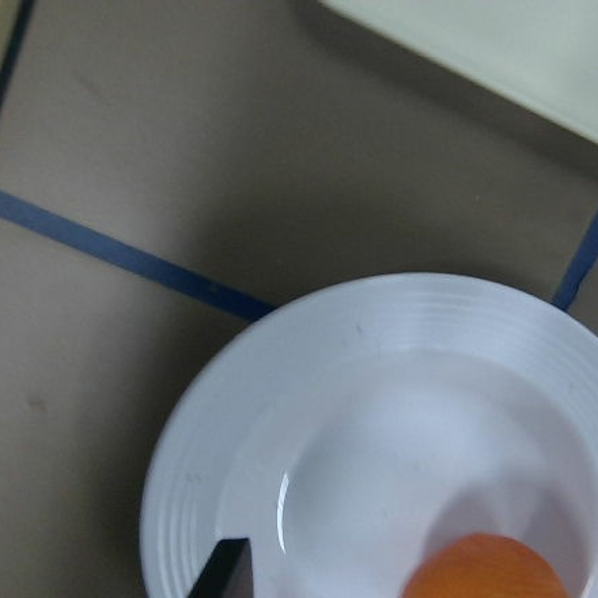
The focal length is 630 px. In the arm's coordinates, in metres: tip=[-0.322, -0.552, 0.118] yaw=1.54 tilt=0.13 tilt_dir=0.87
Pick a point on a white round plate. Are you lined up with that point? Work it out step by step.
White round plate: pixel (394, 415)
Where the gripper would land: (391, 413)
Offset right in the image ≈ 0.001 m
Offset up in the image ≈ -0.001 m
Image right, in the arm's axes = (cos(yaw), sin(yaw)) = (cos(1.54), sin(1.54)) = (0.031, 1.000)
Image up, in the arm's axes = (-sin(yaw), cos(yaw)) = (-1.000, 0.031)
Move = offset right * image right + offset up * image up = 0.001 * (0.031, 1.000) + (-0.001) * (-1.000, 0.031) = (0.001, 0.001) m
Goal = tip + move = (-0.322, -0.552) + (0.001, 0.001) = (-0.321, -0.551) m
Distance to move = sqrt(0.001^2 + 0.001^2) = 0.001 m
Lined up (within 0.02 m)? 0.001 < 0.02, so yes
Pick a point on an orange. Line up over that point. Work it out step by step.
Orange: pixel (485, 594)
Where the gripper would land: (391, 413)
Offset right in the image ≈ 0.031 m
Offset up in the image ≈ -0.061 m
Image right, in the arm's axes = (cos(yaw), sin(yaw)) = (cos(1.54), sin(1.54)) = (0.031, 1.000)
Image up, in the arm's axes = (-sin(yaw), cos(yaw)) = (-1.000, 0.031)
Move = offset right * image right + offset up * image up = 0.031 * (0.031, 1.000) + (-0.061) * (-1.000, 0.031) = (0.062, 0.029) m
Goal = tip + move = (-0.322, -0.552) + (0.062, 0.029) = (-0.260, -0.523) m
Distance to move = sqrt(0.062^2 + 0.029^2) = 0.068 m
Lined up to begin with (within 0.02 m)? 0.068 >= 0.02, so no
